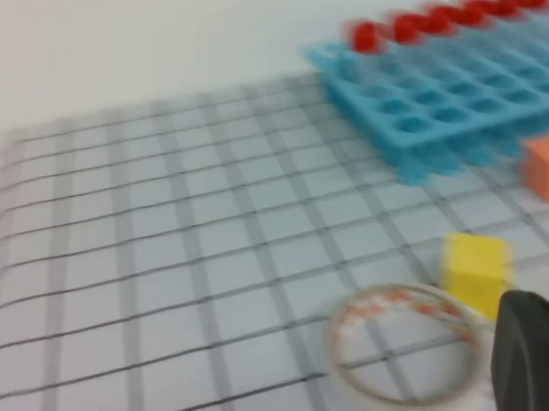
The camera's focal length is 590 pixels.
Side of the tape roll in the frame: right.
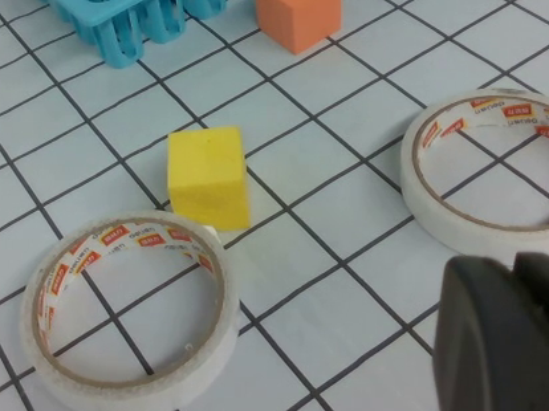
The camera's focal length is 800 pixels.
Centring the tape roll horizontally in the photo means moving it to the right.
